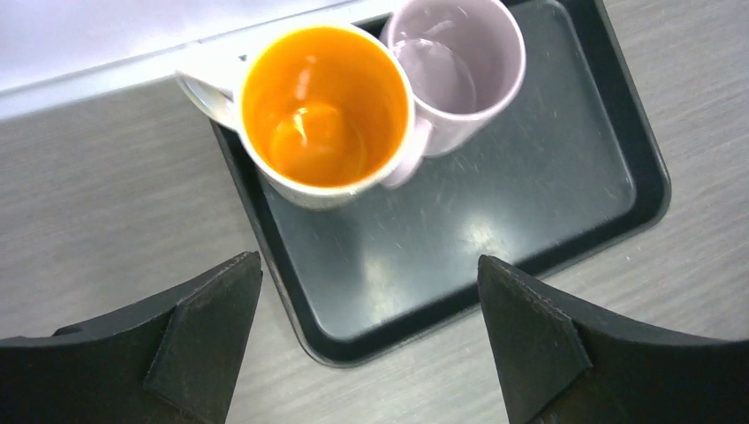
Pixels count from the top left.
What left-right shift would put the TCP in line with the black rectangular tray at (552, 185)?
161 millimeters right to line up with the black rectangular tray at (552, 185).

How much reach is still needed along the approach axis to get level with the black rectangular tray at (552, 185)?
It's 154 millimeters.

